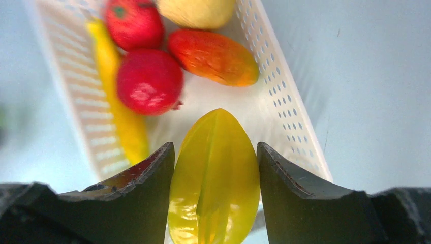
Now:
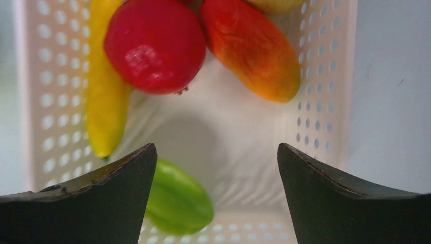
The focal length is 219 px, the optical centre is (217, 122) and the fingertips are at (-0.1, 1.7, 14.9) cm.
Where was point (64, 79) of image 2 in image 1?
[99, 127]
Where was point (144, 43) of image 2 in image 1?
[140, 82]
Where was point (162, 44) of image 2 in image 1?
[151, 78]
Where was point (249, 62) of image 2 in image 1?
[213, 65]
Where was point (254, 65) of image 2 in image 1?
[217, 66]
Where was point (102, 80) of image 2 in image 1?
[123, 119]
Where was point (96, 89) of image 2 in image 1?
[121, 126]
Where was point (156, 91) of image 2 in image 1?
[159, 110]
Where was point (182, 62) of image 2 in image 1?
[168, 83]
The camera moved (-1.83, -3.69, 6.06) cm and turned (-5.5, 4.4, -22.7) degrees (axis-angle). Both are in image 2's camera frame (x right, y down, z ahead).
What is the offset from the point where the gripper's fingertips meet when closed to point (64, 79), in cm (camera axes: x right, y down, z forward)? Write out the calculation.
Match in image 1: (99, 127)
Lens distortion: small
Without the rotation = (99, 127) rotated by (5.5, -4.4, 22.7) degrees = (87, 54)
Parallax in y = 54 − 79 = -25 px
Pixels from centre = 54 − 122 = -68 px
Depth = (focal length × move down − pixels from centre × move ahead) / parallax = (219 × (-3.69) − (-68) × 6.06) / (-25) = (-808.11 − (-412.08)) / (-25) = -396.03 / (-25) = 15.8 cm
Right of the camera ≈ -11.2 cm
Down from the camera ≈ -3.2 cm
Offset = (right, down, depth) − fingertips = (-11.2, -3.2, 15.8) − (-0.1, 1.7, 14.9) = (-11.1, -4.9, 0.9) cm
Between the fingers? no
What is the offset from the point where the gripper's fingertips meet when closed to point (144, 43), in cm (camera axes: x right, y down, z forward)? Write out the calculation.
Match in image 1: (140, 82)
Lens distortion: small
Without the rotation = (140, 82) rotated by (5.5, -4.4, 22.7) degrees = (146, 27)
Parallax in y = 27 − 43 = -16 px
Pixels from centre = 27 − 122 = -95 px
Depth = (focal length × move down − pixels from centre × move ahead) / parallax = (219 × (-3.69) − (-95) × 6.06) / (-16) = (-808.11 − (-575.7)) / (-16) = -232.41 / (-16) = 14.5 cm
Right of the camera = (x − centre x) × depth / focal length = (144 − 217) × 14.5 / 219 = -4.8 cm
Down from the camera = (y − centre y) × depth / focal length = (43 − 122) × 14.5 / 219 = -5.2 cm
Offset = (right, down, depth) − fingertips = (-4.8, -5.2, 14.5) − (-0.1, 1.7, 14.9) = (-4.7, -6.9, -0.4) cm
Between the fingers? no
